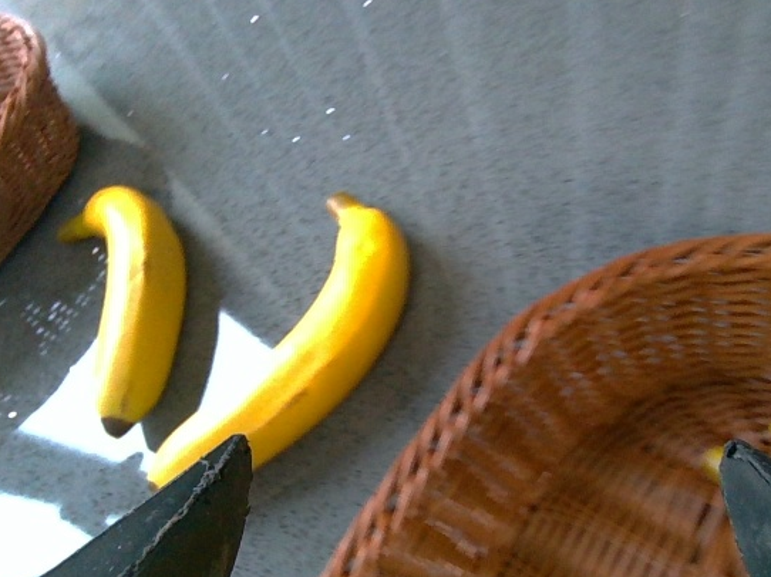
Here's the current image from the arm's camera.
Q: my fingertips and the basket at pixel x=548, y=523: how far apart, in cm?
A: 13.9 centimetres.
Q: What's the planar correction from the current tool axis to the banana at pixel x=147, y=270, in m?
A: 0.165 metres to the left; 0.055 metres down.
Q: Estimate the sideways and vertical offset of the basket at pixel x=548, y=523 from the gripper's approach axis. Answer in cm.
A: 3.5 centimetres to the right; 10.9 centimetres down.
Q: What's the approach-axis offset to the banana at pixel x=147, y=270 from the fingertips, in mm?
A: 200 millimetres.
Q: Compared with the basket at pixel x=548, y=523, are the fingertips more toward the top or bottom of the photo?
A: Top.
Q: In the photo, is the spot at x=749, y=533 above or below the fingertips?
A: Below.
